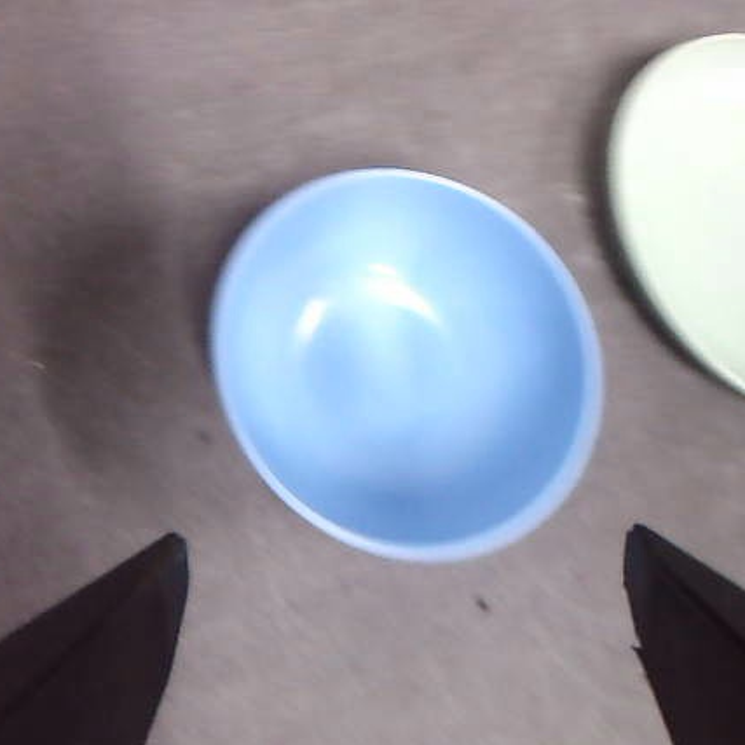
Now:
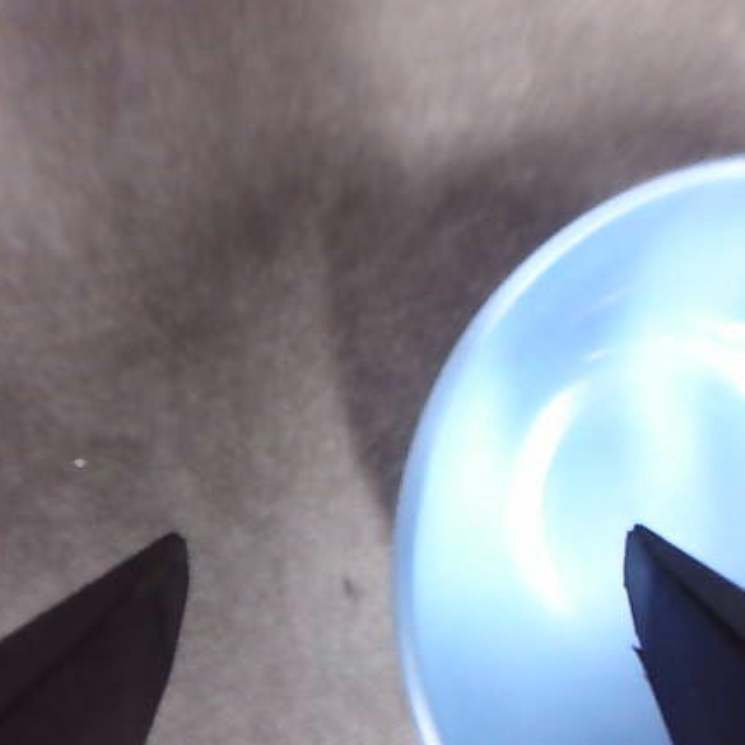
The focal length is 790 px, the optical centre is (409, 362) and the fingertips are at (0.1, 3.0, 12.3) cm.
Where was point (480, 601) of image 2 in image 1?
[278, 422]
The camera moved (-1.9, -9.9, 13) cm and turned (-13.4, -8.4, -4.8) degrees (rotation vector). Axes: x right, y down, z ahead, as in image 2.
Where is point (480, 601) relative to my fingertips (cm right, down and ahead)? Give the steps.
Same point in image 1: (278, 422)
Lens distortion: small
Without the rotation = (278, 422) rotated by (13.4, 8.4, 4.8) degrees = (398, 230)
Shift in y = 230 - 601 = -371 px
Pixels from centre = 230 - 362 = -132 px
Depth = (focal length · move down - pixels from centre · move ahead) / shift = (790 · (-9.9) - (-132) · 13) / (-371) = (-7821 - (-1716)) / (-371) = -6105 / (-371) = 16.5 cm
Right of the camera = (x - centre x) · depth / focal length = (480 - 409) · 16.5 / 790 = 1.5 cm
Down from the camera = (y - centre y) · depth / focal length = (601 - 362) · 16.5 / 790 = 5.0 cm
From the fingertips = (right, down, depth) - fingertips = (1.5, 5.0, 16.5) - (0.1, 3.0, 12.3) = (1.4, 2.0, 4.2) cm
Would closing now pinch that exact spot? no
